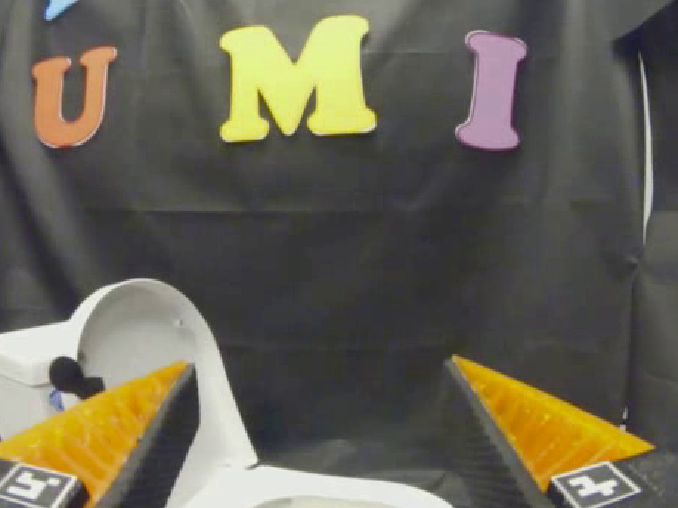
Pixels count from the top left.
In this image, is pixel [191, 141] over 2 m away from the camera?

No

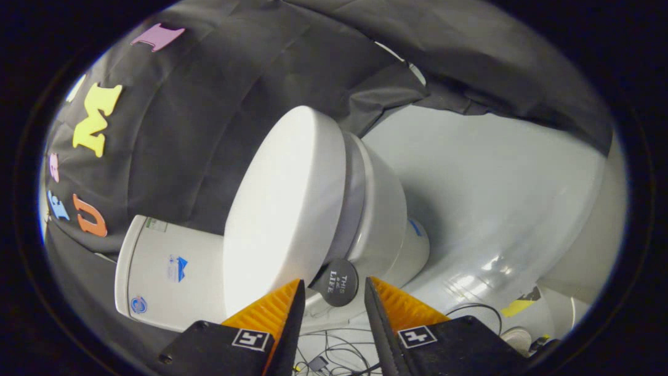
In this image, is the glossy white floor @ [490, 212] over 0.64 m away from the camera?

No

